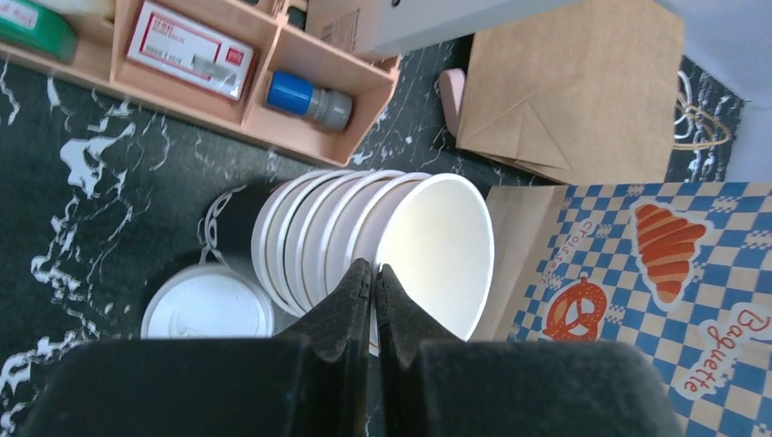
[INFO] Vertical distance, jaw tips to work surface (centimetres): 20.1
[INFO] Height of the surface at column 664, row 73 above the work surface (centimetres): 3.9
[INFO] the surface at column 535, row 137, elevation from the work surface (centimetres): 6.0
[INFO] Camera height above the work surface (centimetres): 33.3
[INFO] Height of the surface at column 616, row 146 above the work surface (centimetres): 4.7
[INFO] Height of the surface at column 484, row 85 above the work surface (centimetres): 3.3
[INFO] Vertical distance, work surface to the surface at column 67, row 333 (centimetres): 0.0
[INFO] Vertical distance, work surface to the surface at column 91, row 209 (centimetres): 0.0
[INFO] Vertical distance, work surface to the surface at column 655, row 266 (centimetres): 19.7
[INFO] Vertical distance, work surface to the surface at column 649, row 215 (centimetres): 17.9
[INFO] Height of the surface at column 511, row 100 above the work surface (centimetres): 4.5
